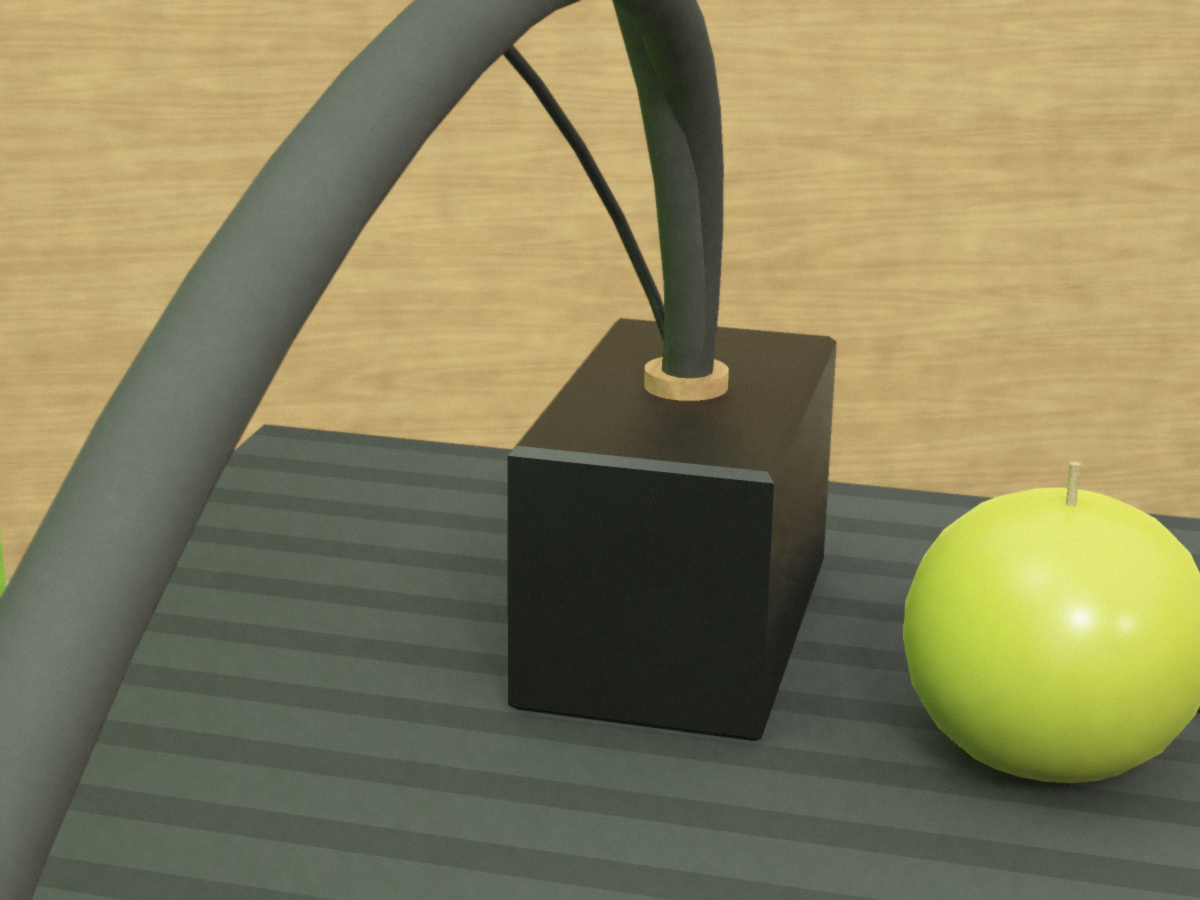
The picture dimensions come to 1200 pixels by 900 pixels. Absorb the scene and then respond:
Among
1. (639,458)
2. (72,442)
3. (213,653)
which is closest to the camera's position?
(639,458)

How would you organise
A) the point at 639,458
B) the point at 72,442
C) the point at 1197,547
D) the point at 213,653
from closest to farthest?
the point at 639,458, the point at 213,653, the point at 1197,547, the point at 72,442

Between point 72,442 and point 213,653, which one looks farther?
point 72,442

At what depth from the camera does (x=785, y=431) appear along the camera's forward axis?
0.488 metres

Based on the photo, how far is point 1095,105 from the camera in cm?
251.2

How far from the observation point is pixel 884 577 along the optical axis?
580mm

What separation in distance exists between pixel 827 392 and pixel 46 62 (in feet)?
6.353

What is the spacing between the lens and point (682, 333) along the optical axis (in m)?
0.498

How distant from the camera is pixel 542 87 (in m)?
0.481

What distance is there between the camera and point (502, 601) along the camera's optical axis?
56.1 centimetres

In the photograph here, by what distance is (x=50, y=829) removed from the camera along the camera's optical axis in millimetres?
177

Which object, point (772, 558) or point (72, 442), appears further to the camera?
point (72, 442)

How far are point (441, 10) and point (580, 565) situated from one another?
0.772 ft

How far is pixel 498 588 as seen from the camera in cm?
56.9

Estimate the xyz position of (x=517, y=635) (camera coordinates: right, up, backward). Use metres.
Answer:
(-0.021, -0.046, -0.492)

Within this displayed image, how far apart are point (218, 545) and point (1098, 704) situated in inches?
10.83

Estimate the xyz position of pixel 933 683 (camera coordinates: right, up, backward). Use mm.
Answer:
(77, -54, -458)

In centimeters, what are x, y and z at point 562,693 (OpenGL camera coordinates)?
(-0.9, -6.1, -49.5)

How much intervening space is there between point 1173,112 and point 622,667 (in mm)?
2222

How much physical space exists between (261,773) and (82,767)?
0.968 feet

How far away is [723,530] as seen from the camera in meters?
0.469

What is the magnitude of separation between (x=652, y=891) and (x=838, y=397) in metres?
2.204
